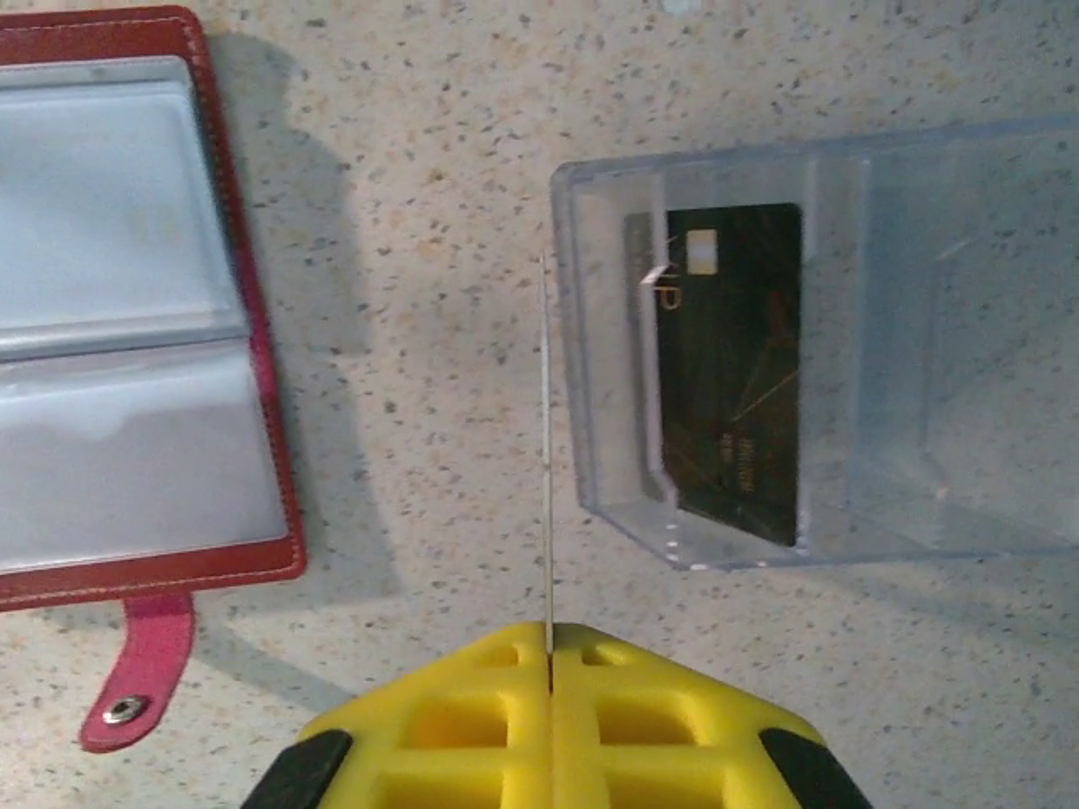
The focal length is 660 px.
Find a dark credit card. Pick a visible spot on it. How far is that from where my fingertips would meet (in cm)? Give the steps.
Where the fingertips would meet: pixel (551, 656), depth ~ 9.3 cm
Dark credit card: pixel (729, 295), depth ~ 16.3 cm
Forward = object depth - fingertip depth = 16.3 - 9.3 = 7.0 cm
Right of the fingertips ~ 4.5 cm
Down from the fingertips ~ -6.3 cm
Straight-line distance = sqrt(forward**2 + right**2 + down**2) = sqrt(7.0**2 + 4.5**2 + (-6.3)**2) = 10.4 cm
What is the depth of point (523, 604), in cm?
22.4
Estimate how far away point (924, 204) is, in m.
0.197
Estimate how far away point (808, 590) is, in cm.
23.4
